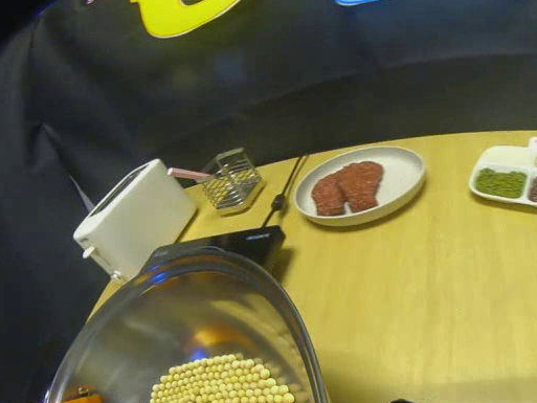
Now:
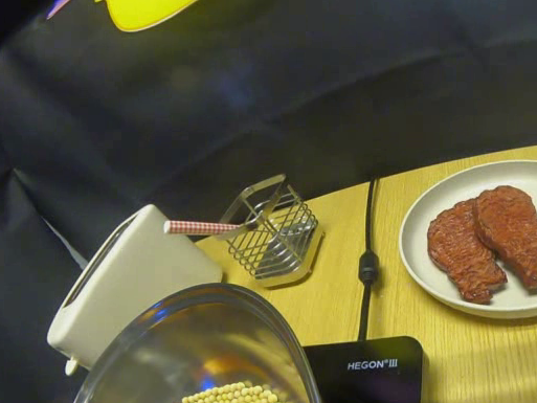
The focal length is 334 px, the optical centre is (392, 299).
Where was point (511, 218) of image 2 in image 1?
[361, 178]
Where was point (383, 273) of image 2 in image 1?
[289, 206]
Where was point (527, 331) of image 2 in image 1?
[345, 234]
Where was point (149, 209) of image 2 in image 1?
[157, 161]
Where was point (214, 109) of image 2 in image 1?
[206, 98]
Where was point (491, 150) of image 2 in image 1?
[382, 140]
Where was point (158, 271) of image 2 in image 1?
[159, 202]
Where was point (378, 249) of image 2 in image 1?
[289, 195]
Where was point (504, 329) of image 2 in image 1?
[334, 233]
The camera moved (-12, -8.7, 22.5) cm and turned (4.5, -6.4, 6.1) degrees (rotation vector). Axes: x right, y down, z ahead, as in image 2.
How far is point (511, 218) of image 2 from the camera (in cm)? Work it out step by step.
Match in image 1: (361, 178)
Lens distortion: too large to triangulate
Depth by eye ≈ 27.3 cm
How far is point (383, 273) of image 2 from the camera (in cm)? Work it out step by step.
Match in image 1: (289, 206)
Lens distortion: too large to triangulate
Depth by eye ≈ 32.2 cm
